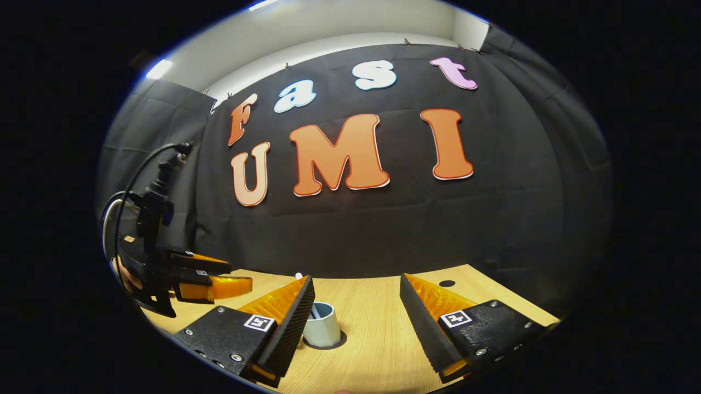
Question: Which is closer: the spot at [225, 204], the spot at [446, 261]?
Answer: spot at [446, 261]

Question: Need the farther of the spot at [329, 268] and the spot at [463, 243] from the camera.
Answer: spot at [329, 268]

Question: How much distance lies between the spot at [463, 189] and the spot at [463, 243], point to point? Report lengths in centimeters.
Answer: 20.9

Question: how far apart the spot at [329, 268] and the spot at [486, 123]
Report lengths in centimeters.
Answer: 88.2

